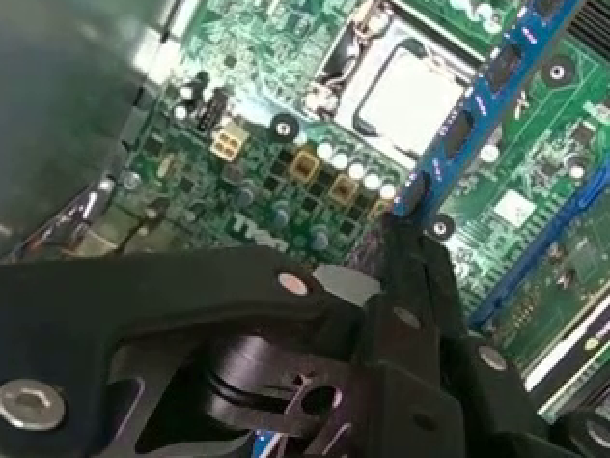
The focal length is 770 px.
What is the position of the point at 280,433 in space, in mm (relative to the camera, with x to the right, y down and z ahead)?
(-4, 31, 115)

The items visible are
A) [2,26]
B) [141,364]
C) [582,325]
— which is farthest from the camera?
[582,325]

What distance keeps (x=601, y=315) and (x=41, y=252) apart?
20.2 centimetres

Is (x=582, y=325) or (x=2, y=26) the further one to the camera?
(x=582, y=325)

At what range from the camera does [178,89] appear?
0.313 m

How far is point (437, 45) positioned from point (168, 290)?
0.684 feet

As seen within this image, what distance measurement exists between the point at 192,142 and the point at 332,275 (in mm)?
197

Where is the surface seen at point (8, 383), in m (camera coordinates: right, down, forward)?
(-0.029, 0.015, 0.074)

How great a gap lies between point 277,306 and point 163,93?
223mm

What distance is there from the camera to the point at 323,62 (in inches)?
11.66

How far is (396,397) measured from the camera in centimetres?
9.3

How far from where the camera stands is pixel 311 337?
0.114 metres

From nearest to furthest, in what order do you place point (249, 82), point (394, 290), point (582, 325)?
1. point (394, 290)
2. point (582, 325)
3. point (249, 82)

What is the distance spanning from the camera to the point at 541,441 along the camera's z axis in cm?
9.9

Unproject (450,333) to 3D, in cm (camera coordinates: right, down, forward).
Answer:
(2.5, 1.8, 13.0)

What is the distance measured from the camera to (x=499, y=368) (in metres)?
0.124

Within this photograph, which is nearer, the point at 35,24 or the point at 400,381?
the point at 400,381

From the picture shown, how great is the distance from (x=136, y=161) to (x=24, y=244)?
66 mm

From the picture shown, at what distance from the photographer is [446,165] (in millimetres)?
170

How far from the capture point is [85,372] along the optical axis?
8.0 centimetres

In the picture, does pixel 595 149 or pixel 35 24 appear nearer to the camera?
pixel 35 24

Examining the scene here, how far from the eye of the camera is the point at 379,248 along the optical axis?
0.152 metres

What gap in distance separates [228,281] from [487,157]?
8.17 inches
